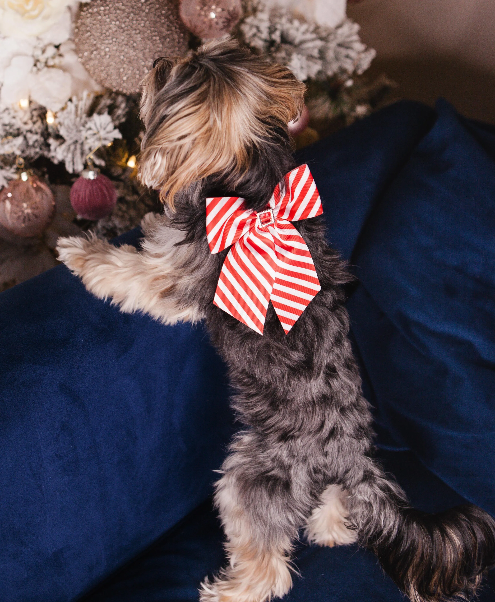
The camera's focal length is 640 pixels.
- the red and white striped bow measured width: 3.8 in
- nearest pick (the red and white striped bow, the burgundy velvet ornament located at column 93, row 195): the red and white striped bow
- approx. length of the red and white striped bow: 5.8 in
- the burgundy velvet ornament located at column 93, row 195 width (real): 2.4 in
